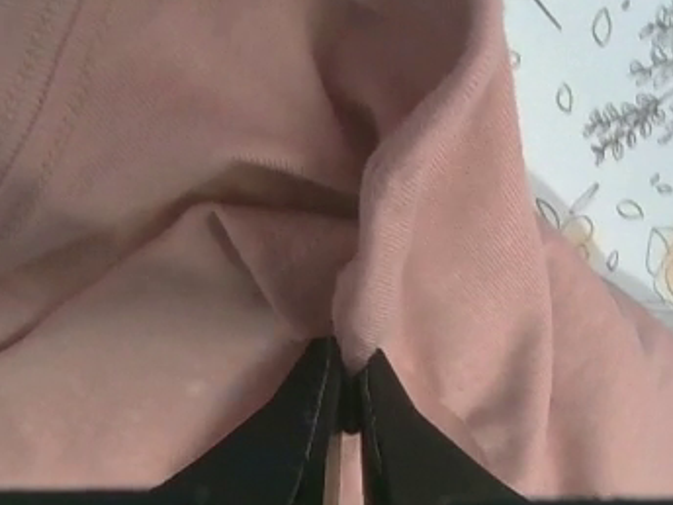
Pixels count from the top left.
farther from camera: the point at x=447, y=26 than the point at x=662, y=65? Answer yes or no.
No.
In this image, is the point at x=468, y=251 over 39 cm away from the camera? Answer yes or no.
No.
How far into the scene is the point at x=537, y=308, counting from the camera? (Unit: cm) Leave out the unit.
18
What's the depth to the point at x=67, y=292? (Unit: cm) Leave out the unit.
15
